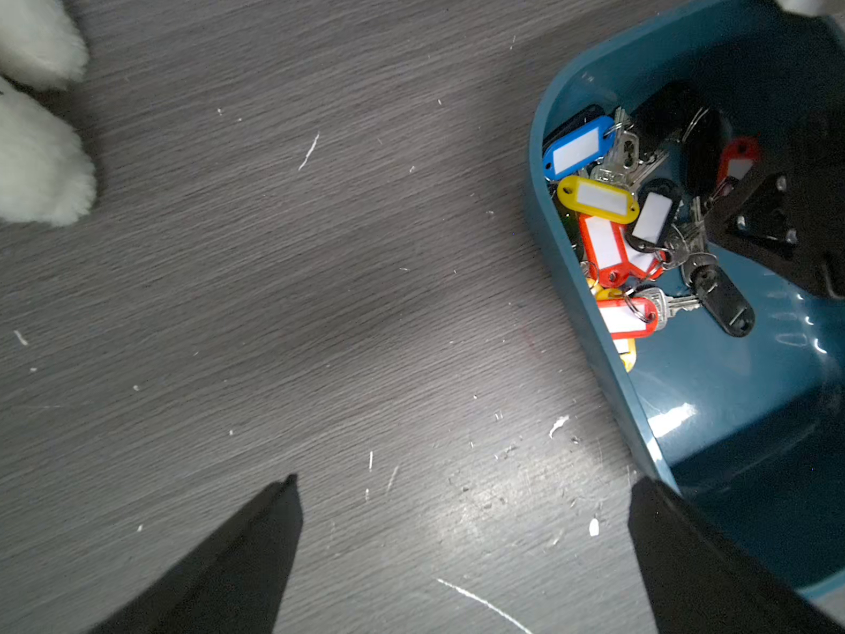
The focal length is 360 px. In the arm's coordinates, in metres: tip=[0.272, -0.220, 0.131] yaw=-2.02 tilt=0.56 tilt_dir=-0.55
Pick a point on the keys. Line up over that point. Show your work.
Keys: pixel (623, 224)
Going straight down, the gripper lands at: (444, 410)
Gap right in the image ≈ 0.105 m
Gap up in the image ≈ 0.102 m
Image right, in the arm's axes = (cos(yaw), sin(yaw)) = (cos(-2.02), sin(-2.02)) = (-0.434, -0.901)
Image up, in the arm's axes = (-sin(yaw), cos(yaw)) = (0.901, -0.434)
Move = gap right × image right + gap up × image up = 0.105 × (-0.434, -0.901) + 0.102 × (0.901, -0.434) = (0.046, -0.139) m
New position = tip + move = (0.272, -0.220) + (0.046, -0.139) = (0.318, -0.359) m
Distance to move = √(0.046² + (-0.139)²) = 0.146 m
Lined up before the move (within 0.02 m)? 0.146 ≥ 0.02, so no
